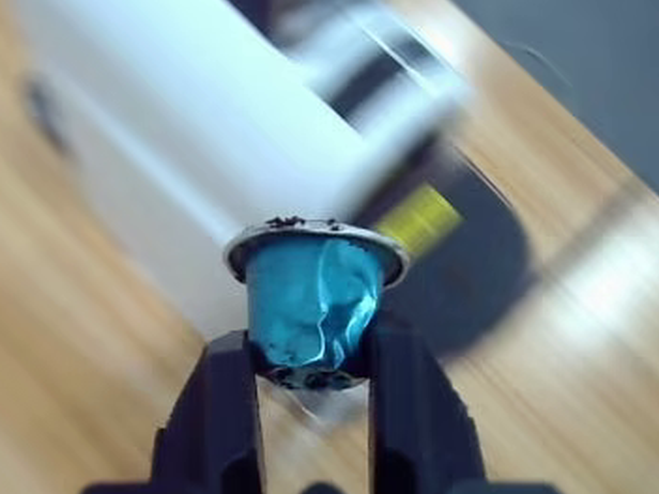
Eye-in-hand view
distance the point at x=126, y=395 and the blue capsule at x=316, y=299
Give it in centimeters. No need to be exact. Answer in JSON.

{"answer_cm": 28}

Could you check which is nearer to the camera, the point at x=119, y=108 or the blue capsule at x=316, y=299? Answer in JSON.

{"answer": "blue capsule at x=316, y=299"}

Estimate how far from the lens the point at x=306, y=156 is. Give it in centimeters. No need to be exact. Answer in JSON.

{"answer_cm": 20}

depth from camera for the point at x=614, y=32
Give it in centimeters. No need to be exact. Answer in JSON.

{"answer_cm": 203}

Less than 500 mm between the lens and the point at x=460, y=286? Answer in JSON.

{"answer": true}

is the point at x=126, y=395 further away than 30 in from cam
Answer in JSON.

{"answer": false}

